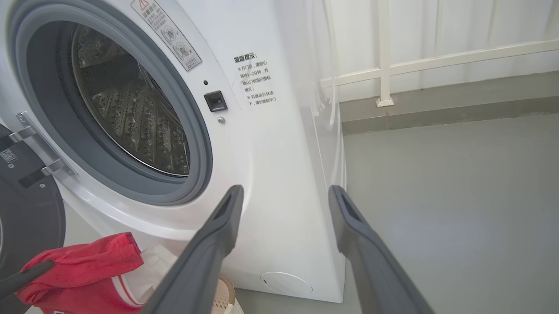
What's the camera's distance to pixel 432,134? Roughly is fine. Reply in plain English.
It's roughly 0.76m from the lens.
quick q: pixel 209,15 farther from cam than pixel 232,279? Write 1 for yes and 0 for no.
0
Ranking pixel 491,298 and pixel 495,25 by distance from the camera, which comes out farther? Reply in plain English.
Pixel 495,25 is further.
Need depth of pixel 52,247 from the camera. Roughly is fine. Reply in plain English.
0.36m.
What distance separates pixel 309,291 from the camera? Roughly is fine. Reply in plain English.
It's roughly 0.39m from the lens.
